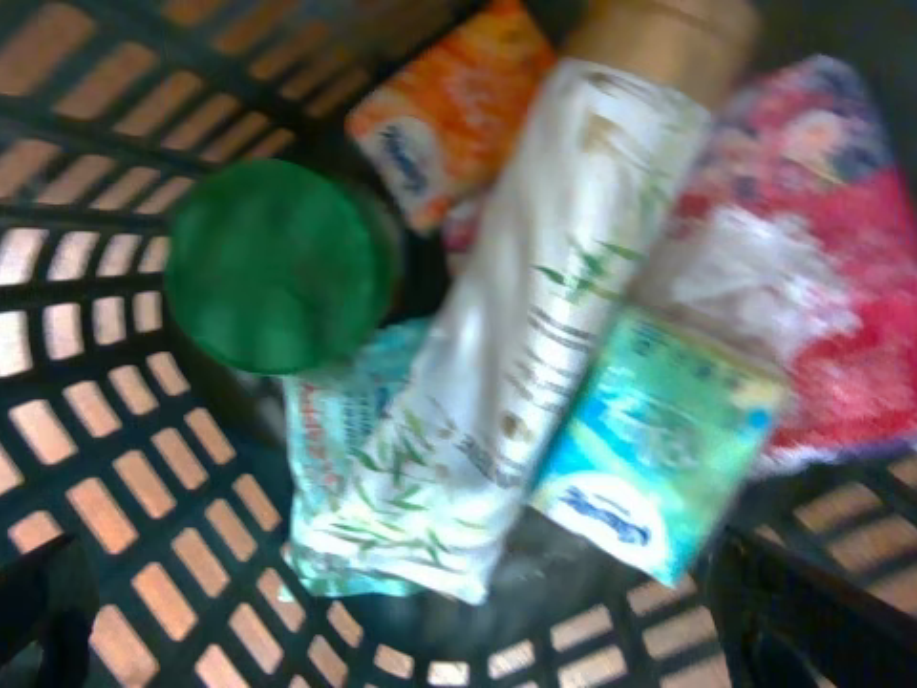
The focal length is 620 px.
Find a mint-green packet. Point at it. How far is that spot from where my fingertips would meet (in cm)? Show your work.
Where the fingertips would meet: at (400, 565), depth ~ 9.5 cm
Mint-green packet: at (658, 446), depth ~ 18.0 cm
Forward = object depth - fingertip depth = 18.0 - 9.5 = 8.5 cm
Right of the fingertips ~ 7.4 cm
Down from the fingertips ~ -0.5 cm
Distance = sqrt(forward**2 + right**2 + down**2) = sqrt(8.5**2 + 7.4**2 + (-0.5)**2) = 11.3 cm
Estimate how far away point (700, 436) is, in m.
0.175
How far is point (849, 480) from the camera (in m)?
0.238
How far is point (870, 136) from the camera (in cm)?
17.5
